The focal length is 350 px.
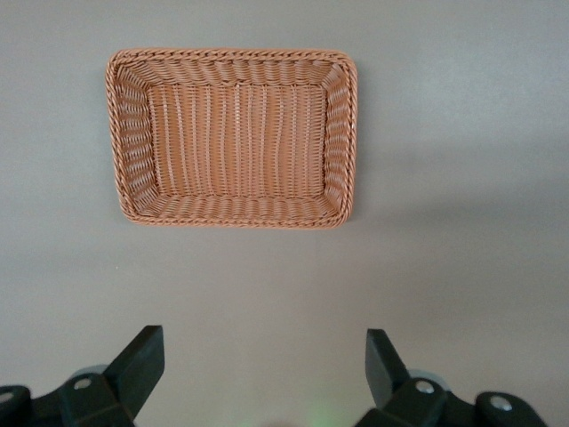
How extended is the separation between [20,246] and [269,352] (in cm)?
47.4

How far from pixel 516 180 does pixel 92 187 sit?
0.69m

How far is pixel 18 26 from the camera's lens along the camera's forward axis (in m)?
0.51

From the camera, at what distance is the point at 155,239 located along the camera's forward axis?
585mm

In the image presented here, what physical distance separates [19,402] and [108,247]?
54.3 centimetres

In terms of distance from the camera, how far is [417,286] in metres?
0.59

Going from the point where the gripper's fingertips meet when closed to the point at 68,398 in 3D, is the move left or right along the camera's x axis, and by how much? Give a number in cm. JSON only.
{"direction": "left", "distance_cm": 5.4}

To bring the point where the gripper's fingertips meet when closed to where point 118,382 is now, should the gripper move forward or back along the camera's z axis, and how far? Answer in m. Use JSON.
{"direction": "back", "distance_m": 0.050}

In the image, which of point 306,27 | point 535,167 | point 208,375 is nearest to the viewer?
point 306,27

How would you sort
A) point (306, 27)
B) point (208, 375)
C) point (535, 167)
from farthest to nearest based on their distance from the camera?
point (208, 375) > point (535, 167) > point (306, 27)

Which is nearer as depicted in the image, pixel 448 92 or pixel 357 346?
pixel 448 92

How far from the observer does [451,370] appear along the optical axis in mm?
631

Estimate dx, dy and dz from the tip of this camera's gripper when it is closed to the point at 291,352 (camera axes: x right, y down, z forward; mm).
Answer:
(17, 186, 466)

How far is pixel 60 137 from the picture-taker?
54.8 cm

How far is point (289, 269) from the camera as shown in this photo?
593 millimetres

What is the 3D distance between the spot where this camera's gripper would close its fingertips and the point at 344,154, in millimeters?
373

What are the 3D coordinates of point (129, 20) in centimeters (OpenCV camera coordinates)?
(-23.5, -29.4, 50.8)

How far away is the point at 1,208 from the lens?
576 mm

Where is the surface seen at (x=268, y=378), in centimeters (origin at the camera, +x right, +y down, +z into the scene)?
(-3.4, 30.2, 64.4)

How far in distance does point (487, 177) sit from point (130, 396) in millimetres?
588

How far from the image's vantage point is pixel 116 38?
1.686ft

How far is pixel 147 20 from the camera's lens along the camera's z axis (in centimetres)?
50.8

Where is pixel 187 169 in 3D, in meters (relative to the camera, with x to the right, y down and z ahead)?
(-0.160, -0.077, 0.550)

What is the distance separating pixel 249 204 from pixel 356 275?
0.22 m

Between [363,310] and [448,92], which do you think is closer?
[448,92]
